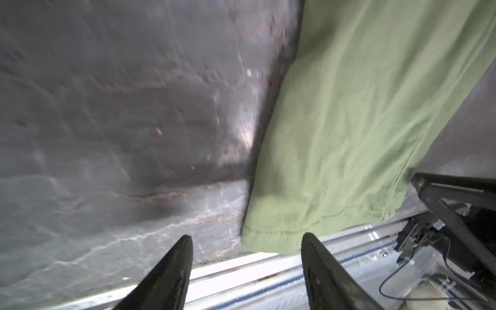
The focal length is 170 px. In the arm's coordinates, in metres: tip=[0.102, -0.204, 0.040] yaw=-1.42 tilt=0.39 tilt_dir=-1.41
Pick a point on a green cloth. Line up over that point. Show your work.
Green cloth: pixel (390, 65)
Where the gripper would land: (228, 207)
Offset right in the picture ≈ 0.103 m
Offset up in the picture ≈ 0.084 m
Picture right, in the arm's axes = (cos(yaw), sin(yaw)) = (cos(-1.42), sin(-1.42)) = (0.150, -0.989)
Picture up, in the arm's axes = (-sin(yaw), cos(yaw)) = (0.989, 0.150)
Move = offset right × picture right + offset up × picture up = 0.103 × (0.150, -0.989) + 0.084 × (0.989, 0.150) = (0.099, -0.089) m
Target = tip + move = (0.102, -0.204) + (0.099, -0.089) = (0.201, -0.293) m
Distance to move = √(0.099² + (-0.089)²) = 0.133 m
Lined up before moving (within 0.02 m)? 0.133 ≥ 0.02, so no
